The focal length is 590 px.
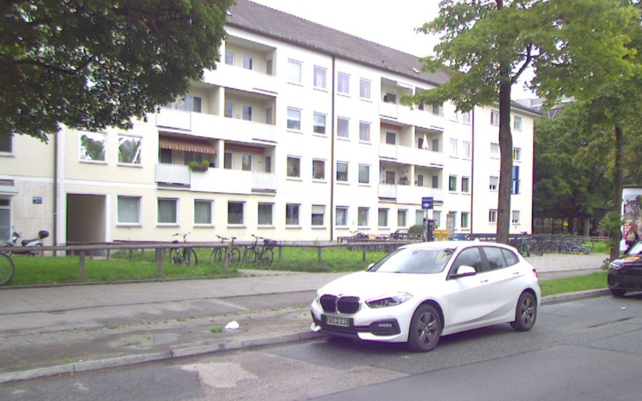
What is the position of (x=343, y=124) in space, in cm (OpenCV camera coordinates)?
(167, -554, 4503)

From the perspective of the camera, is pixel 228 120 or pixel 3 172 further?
pixel 228 120

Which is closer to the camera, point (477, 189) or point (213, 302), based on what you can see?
point (213, 302)

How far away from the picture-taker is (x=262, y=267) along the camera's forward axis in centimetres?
1911

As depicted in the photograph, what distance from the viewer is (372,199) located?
42.1 meters

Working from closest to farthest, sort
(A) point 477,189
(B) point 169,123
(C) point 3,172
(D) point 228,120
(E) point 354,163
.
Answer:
(C) point 3,172
(B) point 169,123
(D) point 228,120
(E) point 354,163
(A) point 477,189

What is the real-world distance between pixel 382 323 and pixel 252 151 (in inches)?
1166

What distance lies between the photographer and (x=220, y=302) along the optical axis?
430 inches

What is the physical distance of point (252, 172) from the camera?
3468 centimetres

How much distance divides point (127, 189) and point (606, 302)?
75.0ft

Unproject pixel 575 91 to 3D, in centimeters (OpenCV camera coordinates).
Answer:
(670, -274, 1581)

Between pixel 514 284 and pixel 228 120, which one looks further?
pixel 228 120

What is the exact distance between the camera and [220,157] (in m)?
33.2

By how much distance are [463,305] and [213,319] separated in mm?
3939

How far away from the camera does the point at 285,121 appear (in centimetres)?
3657

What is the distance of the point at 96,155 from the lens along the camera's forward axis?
28.3m

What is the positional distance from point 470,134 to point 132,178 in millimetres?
31167

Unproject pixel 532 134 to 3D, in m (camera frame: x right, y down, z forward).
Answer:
(20.69, -6.18, 58.46)

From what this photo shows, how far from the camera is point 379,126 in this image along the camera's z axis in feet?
140

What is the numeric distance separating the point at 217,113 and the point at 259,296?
75.1 ft

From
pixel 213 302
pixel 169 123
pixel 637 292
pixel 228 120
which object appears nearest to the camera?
pixel 213 302

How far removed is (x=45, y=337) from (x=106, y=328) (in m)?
0.96

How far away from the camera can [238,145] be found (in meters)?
35.4
